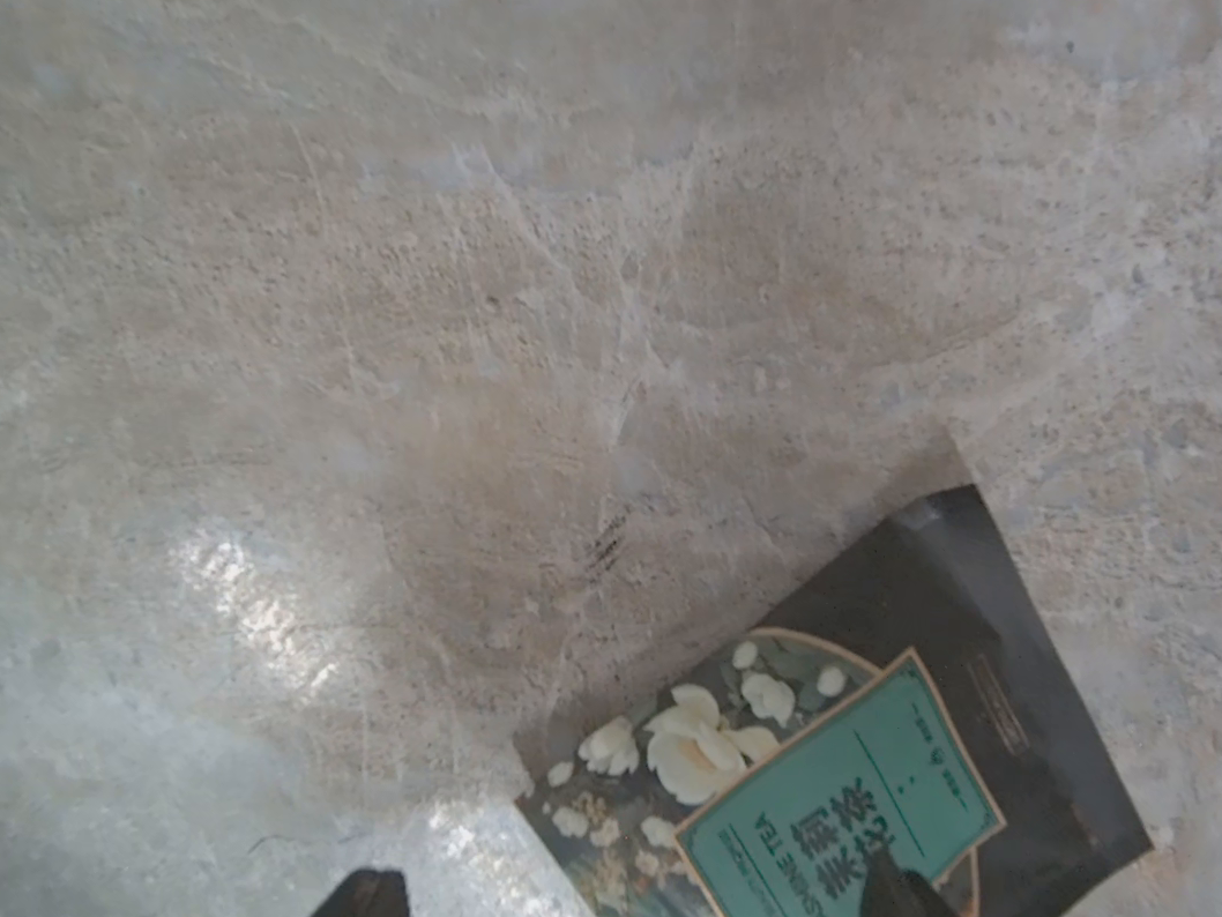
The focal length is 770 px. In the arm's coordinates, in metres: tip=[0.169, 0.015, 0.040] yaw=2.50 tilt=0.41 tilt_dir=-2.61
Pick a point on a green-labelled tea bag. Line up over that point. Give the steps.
Green-labelled tea bag: pixel (834, 787)
Where the gripper would land: (609, 775)
Error right in the image ≈ 0.038 m
Error up in the image ≈ -0.005 m
Image right, in the arm's axes = (cos(yaw), sin(yaw)) = (cos(2.50), sin(2.50)) = (-0.801, 0.598)
Image up, in the arm's axes = (-sin(yaw), cos(yaw)) = (-0.598, -0.801)
Move = error right × image right + error up × image up = 0.038 × (-0.801, 0.598) + (-0.005) × (-0.598, -0.801) = (-0.027, 0.027) m
Target = tip + move = (0.169, 0.015) + (-0.027, 0.027) = (0.142, 0.042) m
Distance to move = √((-0.027)² + 0.027²) = 0.038 m
Lined up before moving (within 0.02 m)? 0.038 ≥ 0.02, so no
